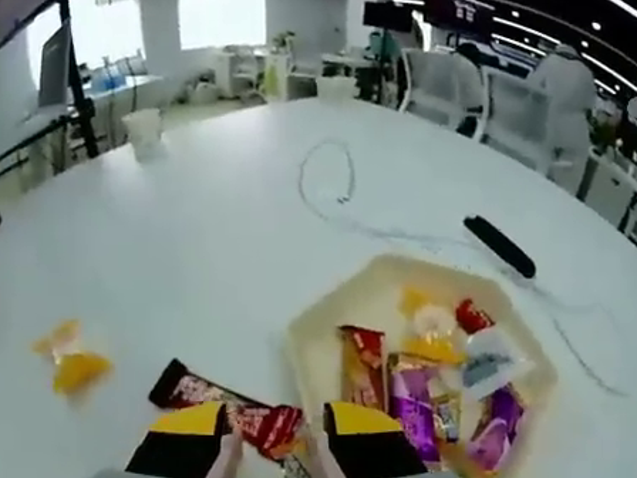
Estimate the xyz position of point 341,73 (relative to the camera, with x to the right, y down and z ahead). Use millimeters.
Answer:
(337, -1986, 3223)

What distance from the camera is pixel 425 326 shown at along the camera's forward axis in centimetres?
22.0

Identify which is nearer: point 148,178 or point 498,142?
point 148,178

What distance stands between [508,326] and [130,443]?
302 millimetres

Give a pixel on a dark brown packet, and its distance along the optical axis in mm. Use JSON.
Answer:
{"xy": [184, 387], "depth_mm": 162}

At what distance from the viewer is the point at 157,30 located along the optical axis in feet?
10.222

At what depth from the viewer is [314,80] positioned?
315.0cm

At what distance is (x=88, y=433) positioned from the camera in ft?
0.416

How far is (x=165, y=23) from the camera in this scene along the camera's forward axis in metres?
3.137

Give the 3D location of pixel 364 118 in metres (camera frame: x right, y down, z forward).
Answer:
(0.127, -0.315, 0.742)

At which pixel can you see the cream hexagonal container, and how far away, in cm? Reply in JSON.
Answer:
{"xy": [317, 339], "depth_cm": 20.4}

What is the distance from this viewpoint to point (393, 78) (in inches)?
139.40

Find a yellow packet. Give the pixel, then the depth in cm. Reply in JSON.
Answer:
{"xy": [73, 372], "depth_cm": 14.6}

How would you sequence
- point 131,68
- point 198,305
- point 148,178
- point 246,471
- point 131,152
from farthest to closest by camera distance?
point 131,68
point 131,152
point 148,178
point 198,305
point 246,471

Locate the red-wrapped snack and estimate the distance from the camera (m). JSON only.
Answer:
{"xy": [269, 424], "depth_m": 0.154}

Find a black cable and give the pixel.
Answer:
(501,246)

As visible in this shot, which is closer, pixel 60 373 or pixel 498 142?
pixel 60 373

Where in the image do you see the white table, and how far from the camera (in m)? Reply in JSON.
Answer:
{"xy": [215, 253], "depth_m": 0.284}

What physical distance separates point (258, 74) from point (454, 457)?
4.358 m

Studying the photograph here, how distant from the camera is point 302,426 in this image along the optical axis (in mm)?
160

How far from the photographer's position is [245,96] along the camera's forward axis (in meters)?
3.963

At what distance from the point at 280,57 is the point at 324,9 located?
265.4 cm

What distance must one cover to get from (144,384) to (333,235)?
233mm
